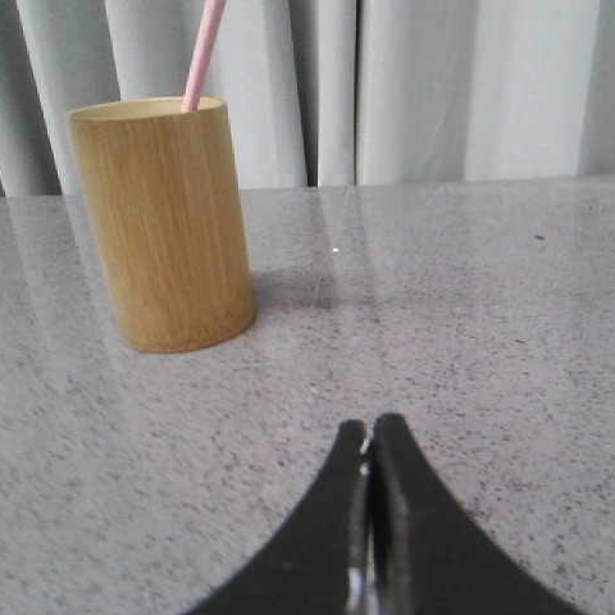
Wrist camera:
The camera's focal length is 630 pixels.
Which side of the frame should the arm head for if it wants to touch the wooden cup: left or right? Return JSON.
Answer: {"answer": "left"}
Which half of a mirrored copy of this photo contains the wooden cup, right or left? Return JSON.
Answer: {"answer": "right"}
